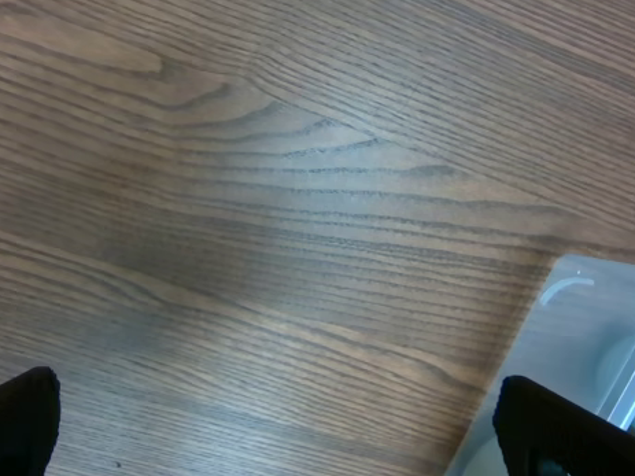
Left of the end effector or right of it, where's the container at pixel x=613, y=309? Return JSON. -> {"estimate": "right"}
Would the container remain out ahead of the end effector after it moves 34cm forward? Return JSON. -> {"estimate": false}
